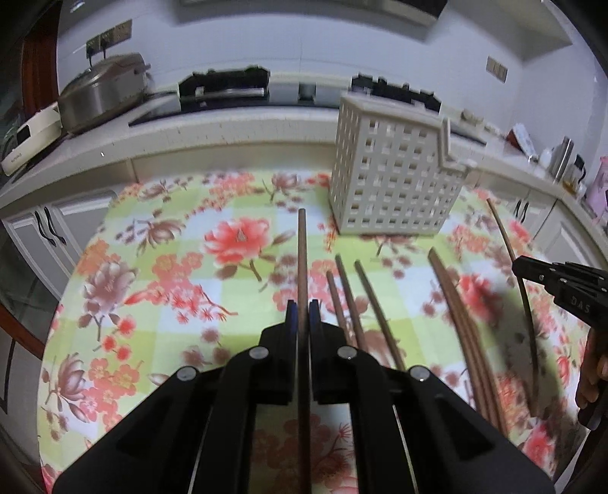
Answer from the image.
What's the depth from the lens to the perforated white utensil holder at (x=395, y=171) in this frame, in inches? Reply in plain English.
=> The perforated white utensil holder at (x=395, y=171) has a depth from the camera of 8.2 in.
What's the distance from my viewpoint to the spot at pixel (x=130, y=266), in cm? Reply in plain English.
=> The camera is separated from the spot at pixel (x=130, y=266) by 21.3 cm.
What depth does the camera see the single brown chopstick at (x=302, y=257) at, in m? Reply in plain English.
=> From where the picture was taken, the single brown chopstick at (x=302, y=257) is about 0.155 m away.
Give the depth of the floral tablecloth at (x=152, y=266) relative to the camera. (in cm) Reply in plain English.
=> The floral tablecloth at (x=152, y=266) lies at roughly 21.7 cm from the camera.
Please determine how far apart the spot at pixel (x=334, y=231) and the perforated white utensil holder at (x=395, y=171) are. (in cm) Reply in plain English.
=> Going straight from the spot at pixel (x=334, y=231) to the perforated white utensil holder at (x=395, y=171) covers 10.2 cm.
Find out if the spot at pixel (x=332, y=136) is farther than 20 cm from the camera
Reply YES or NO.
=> YES.
